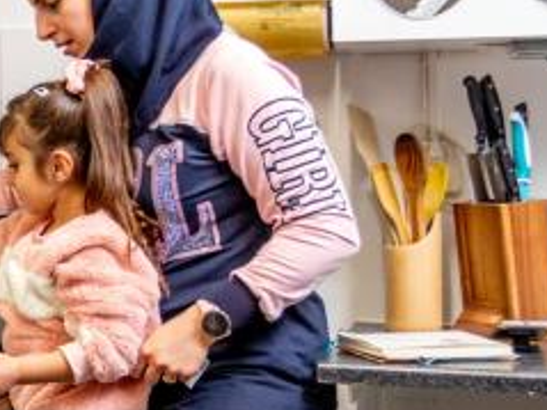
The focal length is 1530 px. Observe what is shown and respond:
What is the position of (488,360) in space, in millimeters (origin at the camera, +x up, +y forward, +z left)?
(-210, 2195, -276)

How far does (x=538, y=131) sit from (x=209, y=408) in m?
0.92

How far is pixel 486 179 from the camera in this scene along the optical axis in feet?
8.16

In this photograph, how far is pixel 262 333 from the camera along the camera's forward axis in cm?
196

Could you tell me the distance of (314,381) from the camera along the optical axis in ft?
6.66

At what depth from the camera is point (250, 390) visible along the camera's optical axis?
76.3 inches

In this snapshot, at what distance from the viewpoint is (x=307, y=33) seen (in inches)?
96.7

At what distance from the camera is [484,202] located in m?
2.49

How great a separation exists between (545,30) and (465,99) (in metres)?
0.31

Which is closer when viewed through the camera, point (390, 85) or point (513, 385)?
point (513, 385)

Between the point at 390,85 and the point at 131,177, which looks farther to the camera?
the point at 390,85

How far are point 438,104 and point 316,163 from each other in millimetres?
727

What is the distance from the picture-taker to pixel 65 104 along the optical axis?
77.2 inches

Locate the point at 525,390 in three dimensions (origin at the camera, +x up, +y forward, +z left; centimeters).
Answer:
(-24, 210, -31)

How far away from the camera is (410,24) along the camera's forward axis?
2345mm

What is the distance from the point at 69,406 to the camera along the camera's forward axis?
1.89 meters

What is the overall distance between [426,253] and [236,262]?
0.58 metres

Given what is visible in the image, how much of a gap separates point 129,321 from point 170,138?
251 mm

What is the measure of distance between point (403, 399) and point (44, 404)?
0.94 m

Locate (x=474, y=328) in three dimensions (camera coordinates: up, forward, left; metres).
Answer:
(-0.19, 2.48, -0.29)

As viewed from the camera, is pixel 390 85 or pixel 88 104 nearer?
pixel 88 104
